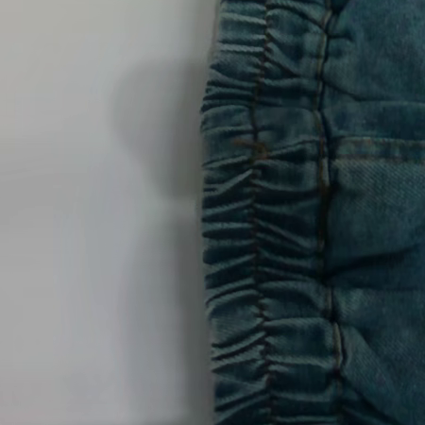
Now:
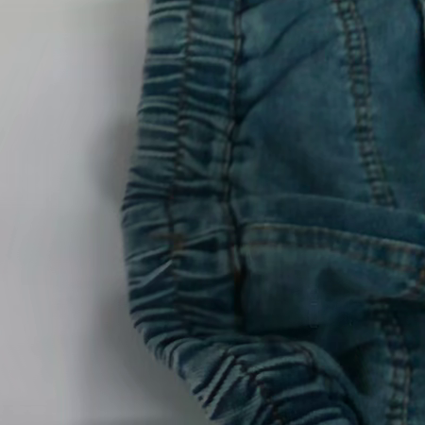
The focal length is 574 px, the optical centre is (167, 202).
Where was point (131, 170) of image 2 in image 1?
[212, 67]
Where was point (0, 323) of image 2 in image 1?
[74, 225]
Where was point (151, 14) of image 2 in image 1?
out of view
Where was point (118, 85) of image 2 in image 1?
out of view
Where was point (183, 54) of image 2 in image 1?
out of view
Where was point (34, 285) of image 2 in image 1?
[109, 187]
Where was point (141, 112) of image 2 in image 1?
[224, 2]
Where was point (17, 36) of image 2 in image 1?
out of view
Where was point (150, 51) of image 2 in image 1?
out of view
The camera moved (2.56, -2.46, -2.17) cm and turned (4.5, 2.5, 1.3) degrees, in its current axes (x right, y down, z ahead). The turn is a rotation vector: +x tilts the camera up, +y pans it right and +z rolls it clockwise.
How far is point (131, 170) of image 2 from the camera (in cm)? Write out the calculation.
In image 1: (212, 67)
Lens distortion: small
With the camera's turn undone = (212, 67) rotated by (-4.5, -2.5, -1.3) degrees = (184, 113)
Parallax in y = 113 − 170 = -57 px
Pixels from centre = 113 − 202 = -89 px
Depth = (focal length × move down − pixels from centre × move ahead) / parallax = (574 × (-2.46) − (-89) × (-2.17)) / (-57) = (-1412.04 − 193.13) / (-57) = -1605.17 / (-57) = 28.2 cm
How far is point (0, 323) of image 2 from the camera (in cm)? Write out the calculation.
In image 1: (74, 225)
Lens distortion: small
With the camera's turn undone = (74, 225) rotated by (-4.5, -2.5, -1.3) degrees = (48, 273)
Parallax in y = 273 − 323 = -50 px
Pixels from centre = 273 − 202 = 71 px
Depth = (focal length × move down − pixels from centre × move ahead) / parallax = (574 × (-2.46) − 71 × (-2.17)) / (-50) = (-1412.04 − (-154.07)) / (-50) = -1257.97 / (-50) = 25.2 cm
